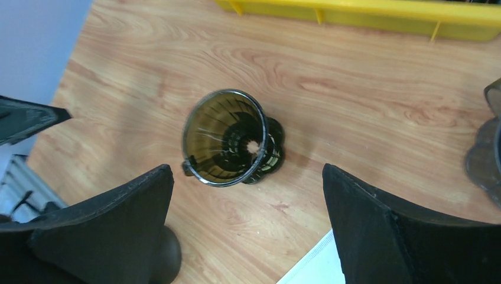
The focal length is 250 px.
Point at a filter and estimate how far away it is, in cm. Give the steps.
Location: (234, 153)
Opposite edges: (183, 138), (283, 138)
Apparent size = 283 - 183 = 100 px
Real size ≈ 12.4 cm
Distance from the camera = focal length × real size / apparent size = 250 × 12.4 / 100 = 31.0 cm
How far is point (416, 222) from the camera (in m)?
0.067
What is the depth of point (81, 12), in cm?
59.3
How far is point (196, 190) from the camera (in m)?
0.372
